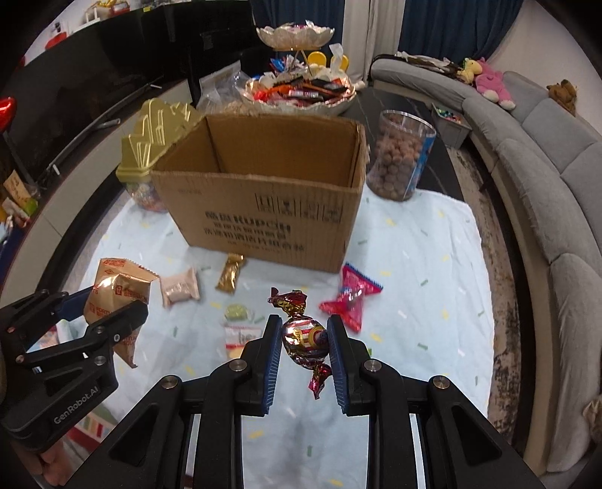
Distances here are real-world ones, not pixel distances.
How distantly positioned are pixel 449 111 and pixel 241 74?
1.633 metres

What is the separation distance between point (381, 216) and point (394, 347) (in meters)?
0.213

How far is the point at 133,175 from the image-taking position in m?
0.297

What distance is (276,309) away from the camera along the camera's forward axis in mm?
288

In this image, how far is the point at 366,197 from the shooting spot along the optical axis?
391mm

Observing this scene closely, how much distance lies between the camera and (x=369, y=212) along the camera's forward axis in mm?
374

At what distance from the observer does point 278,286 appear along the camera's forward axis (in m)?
0.305

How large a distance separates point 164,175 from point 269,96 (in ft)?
1.205

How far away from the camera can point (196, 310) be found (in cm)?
28.4

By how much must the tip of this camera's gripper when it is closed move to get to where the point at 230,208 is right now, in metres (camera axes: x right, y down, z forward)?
(-0.080, -0.090, 0.106)

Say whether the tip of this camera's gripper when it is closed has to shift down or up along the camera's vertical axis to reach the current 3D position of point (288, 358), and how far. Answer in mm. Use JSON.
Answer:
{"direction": "down", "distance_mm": 81}

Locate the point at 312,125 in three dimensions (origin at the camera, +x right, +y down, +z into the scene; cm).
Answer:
(1.1, -18.1, 27.6)

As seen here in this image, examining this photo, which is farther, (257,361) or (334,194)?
(334,194)

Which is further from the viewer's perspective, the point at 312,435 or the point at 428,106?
the point at 428,106

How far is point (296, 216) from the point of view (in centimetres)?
22.5

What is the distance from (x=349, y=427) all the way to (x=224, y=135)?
434mm

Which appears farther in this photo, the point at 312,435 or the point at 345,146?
the point at 345,146

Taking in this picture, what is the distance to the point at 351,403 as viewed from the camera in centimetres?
6.2

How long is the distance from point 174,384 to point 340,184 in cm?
35.0

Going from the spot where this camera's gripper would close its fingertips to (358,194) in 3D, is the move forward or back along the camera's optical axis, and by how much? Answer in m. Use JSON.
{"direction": "forward", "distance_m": 0.058}

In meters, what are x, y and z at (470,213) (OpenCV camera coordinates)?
(0.347, -0.096, 0.389)

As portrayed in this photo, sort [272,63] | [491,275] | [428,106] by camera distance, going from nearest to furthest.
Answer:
[272,63] → [491,275] → [428,106]

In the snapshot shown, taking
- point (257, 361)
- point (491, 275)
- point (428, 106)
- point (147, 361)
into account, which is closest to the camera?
point (257, 361)

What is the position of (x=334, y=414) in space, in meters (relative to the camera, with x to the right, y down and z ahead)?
(0.034, 0.176, 0.220)

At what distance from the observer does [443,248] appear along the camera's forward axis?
33.7 cm

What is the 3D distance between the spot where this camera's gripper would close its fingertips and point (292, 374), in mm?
153

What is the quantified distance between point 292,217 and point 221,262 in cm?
15.2
